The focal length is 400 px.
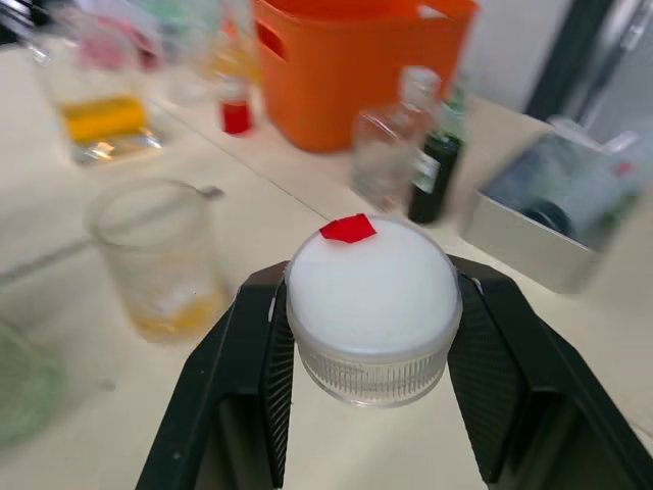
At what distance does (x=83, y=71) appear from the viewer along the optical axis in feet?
1.260

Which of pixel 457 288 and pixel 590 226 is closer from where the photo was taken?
pixel 457 288

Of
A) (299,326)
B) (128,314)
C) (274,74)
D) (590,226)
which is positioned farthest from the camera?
(274,74)

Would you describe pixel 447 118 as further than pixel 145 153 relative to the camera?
No

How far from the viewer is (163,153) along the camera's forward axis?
0.459m

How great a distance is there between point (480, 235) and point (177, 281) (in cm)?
26.8

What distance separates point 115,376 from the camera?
260mm

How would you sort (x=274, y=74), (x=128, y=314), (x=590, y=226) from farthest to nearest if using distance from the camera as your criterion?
1. (x=274, y=74)
2. (x=590, y=226)
3. (x=128, y=314)

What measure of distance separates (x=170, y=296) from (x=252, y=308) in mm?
200

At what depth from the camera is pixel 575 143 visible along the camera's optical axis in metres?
0.425

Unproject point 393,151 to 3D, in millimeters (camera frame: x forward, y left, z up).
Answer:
(377, -65, 85)

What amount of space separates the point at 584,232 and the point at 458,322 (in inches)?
13.93

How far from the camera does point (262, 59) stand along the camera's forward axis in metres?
0.467

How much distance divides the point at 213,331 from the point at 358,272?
0.097 feet

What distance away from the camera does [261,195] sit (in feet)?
1.376

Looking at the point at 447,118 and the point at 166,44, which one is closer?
the point at 447,118

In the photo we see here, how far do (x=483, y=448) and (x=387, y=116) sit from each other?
1.138ft

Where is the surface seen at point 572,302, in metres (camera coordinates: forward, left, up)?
(0.337, -0.211, -0.051)

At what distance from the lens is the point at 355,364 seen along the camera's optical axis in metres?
0.069

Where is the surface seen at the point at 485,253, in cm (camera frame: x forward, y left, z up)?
(37.5, -15.1, -1.0)

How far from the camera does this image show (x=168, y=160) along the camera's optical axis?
448mm

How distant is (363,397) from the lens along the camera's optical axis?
0.250ft
